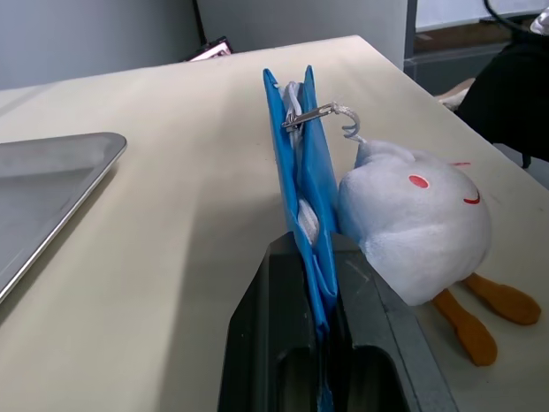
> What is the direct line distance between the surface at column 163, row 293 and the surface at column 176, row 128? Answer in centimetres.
23.4 centimetres
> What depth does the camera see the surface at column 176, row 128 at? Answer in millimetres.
371 millimetres
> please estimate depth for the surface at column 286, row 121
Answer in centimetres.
11.2 centimetres
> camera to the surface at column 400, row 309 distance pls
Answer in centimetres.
6.4 centimetres
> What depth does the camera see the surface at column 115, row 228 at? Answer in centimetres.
23.7 centimetres
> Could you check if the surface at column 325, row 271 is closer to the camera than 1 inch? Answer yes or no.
no
